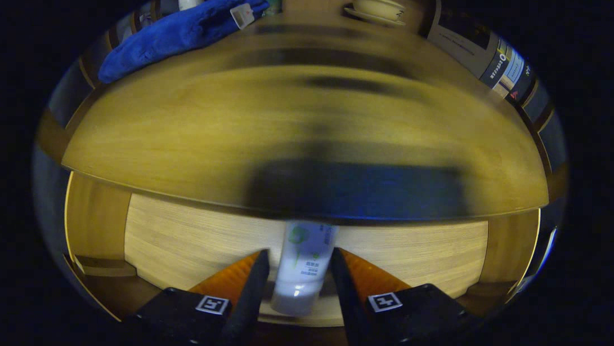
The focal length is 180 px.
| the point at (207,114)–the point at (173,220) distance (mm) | 138 |
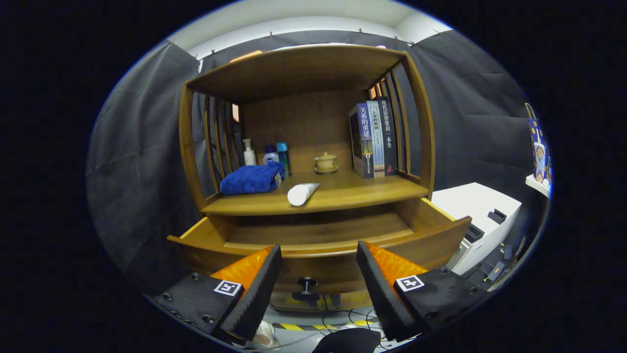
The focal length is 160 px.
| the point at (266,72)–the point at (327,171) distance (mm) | 464 |
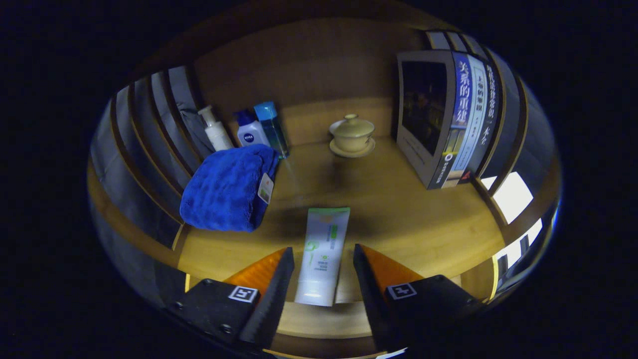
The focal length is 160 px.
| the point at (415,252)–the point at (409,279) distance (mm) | 128 |
